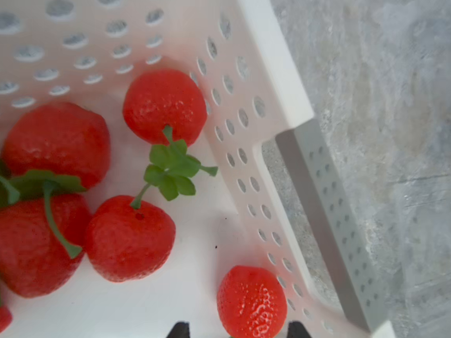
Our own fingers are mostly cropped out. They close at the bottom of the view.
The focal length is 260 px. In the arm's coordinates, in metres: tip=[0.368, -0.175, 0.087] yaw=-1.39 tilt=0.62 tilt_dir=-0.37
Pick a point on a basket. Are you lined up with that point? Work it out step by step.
Basket: pixel (0, 34)
Where the gripper would land if lowered vertically: (199, 277)
Offset right in the picture: about -0.073 m
Offset up in the picture: about 0.091 m
Picture right, in the arm's axes = (cos(yaw), sin(yaw)) = (cos(-1.39), sin(-1.39)) = (0.180, -0.984)
Picture up, in the arm's axes = (-sin(yaw), cos(yaw)) = (0.984, 0.180)
Move = offset right * picture right + offset up * picture up = -0.073 * (0.180, -0.984) + 0.091 * (0.984, 0.180) = (0.076, 0.088) m
Goal = tip + move = (0.368, -0.175) + (0.076, 0.088) = (0.444, -0.087) m
Distance to move = sqrt(0.076^2 + 0.088^2) = 0.116 m
Lined up (within 0.02 m)? 0.116 >= 0.02, so no
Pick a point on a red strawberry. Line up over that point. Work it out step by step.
Red strawberry: pixel (129, 236)
Where the gripper would land if lowered vertically: (199, 277)
Offset right in the picture: about -0.039 m
Offset up in the picture: about 0.030 m
Picture right, in the arm's axes = (cos(yaw), sin(yaw)) = (cos(-1.39), sin(-1.39)) = (0.180, -0.984)
Picture up, in the arm's axes = (-sin(yaw), cos(yaw)) = (0.984, 0.180)
Move = offset right * picture right + offset up * picture up = -0.039 * (0.180, -0.984) + 0.030 * (0.984, 0.180) = (0.022, 0.044) m
Goal = tip + move = (0.368, -0.175) + (0.022, 0.044) = (0.390, -0.131) m
Distance to move = sqrt(0.022^2 + 0.044^2) = 0.049 m
Lined up to begin with (within 0.02 m)? 0.049 >= 0.02, so no
